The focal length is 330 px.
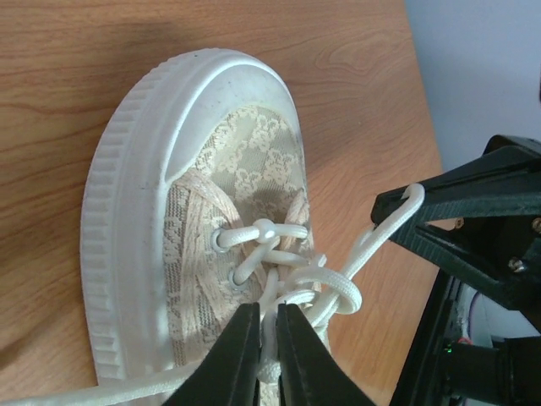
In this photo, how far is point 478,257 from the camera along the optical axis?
15.9 cm

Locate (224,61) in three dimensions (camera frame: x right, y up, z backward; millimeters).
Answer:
(-17, 57, -131)

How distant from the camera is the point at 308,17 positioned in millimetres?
278

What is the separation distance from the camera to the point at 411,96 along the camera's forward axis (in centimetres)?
47.2

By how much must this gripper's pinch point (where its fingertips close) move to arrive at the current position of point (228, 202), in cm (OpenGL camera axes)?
(-1.5, 3.5, -2.9)

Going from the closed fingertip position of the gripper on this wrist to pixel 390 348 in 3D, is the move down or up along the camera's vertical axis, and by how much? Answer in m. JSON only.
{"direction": "down", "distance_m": 0.111}

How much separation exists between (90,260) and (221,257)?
4.7 centimetres

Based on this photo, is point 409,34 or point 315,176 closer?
point 315,176

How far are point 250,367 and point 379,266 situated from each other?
0.288 meters

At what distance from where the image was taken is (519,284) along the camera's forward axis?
148mm

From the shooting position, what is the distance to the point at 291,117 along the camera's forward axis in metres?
0.155

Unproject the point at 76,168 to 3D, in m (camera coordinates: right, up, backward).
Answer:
(-0.075, 0.014, -0.130)

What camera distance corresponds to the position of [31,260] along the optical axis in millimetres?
115

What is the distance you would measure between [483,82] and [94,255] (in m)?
0.628

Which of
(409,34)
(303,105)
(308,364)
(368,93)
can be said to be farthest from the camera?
(409,34)

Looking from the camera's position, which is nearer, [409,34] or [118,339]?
[118,339]

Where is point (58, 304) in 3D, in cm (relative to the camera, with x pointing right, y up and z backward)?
(-7.7, -3.7, -12.0)

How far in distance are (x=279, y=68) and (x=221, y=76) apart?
0.409 feet

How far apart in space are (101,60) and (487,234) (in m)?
0.199

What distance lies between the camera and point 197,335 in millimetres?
106

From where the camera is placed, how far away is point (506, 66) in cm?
51.0

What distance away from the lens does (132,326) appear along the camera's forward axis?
108mm

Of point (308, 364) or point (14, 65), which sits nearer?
point (308, 364)

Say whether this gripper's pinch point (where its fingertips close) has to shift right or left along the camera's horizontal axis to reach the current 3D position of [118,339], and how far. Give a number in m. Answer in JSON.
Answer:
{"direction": "left", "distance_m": 0.051}

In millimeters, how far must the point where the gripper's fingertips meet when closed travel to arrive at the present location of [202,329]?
26

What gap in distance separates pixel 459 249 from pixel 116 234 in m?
0.150

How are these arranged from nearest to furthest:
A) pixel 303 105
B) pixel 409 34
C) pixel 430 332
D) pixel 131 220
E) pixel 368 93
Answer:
pixel 131 220 → pixel 303 105 → pixel 368 93 → pixel 430 332 → pixel 409 34
